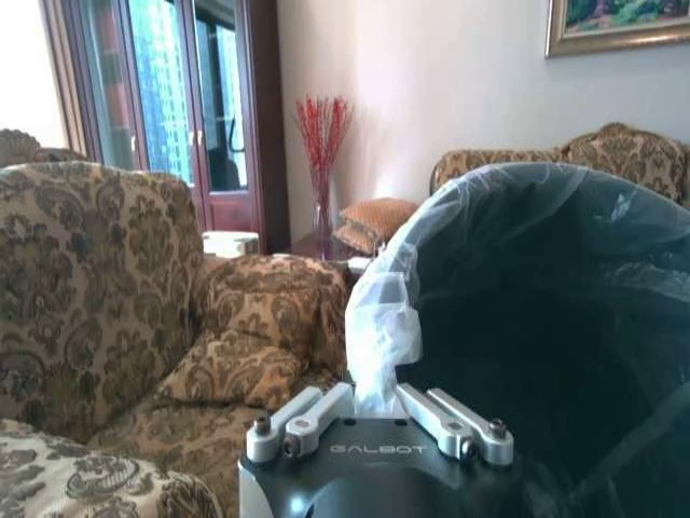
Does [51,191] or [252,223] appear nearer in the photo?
[51,191]

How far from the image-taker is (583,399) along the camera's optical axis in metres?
0.260

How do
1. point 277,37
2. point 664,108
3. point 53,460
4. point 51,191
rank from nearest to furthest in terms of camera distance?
point 53,460
point 51,191
point 664,108
point 277,37

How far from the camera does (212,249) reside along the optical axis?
2142mm

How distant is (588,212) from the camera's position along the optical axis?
8.89 inches

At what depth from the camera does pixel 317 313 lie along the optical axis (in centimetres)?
120.5

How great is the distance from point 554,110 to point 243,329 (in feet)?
7.075

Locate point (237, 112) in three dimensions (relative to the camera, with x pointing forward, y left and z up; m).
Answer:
(2.393, 0.771, 0.759)

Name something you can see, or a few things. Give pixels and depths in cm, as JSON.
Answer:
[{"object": "trash bin", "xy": [539, 324], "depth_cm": 26.3}]

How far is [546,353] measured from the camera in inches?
10.46

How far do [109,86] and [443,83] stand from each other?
2495 mm

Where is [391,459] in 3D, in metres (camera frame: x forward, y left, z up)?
(0.125, -0.015, -0.053)

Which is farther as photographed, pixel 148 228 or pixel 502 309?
pixel 148 228

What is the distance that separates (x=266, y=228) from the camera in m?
2.489

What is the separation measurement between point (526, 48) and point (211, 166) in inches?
86.33

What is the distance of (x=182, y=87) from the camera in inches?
95.14

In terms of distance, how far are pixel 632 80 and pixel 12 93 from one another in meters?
4.010

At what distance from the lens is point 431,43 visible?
7.684 ft
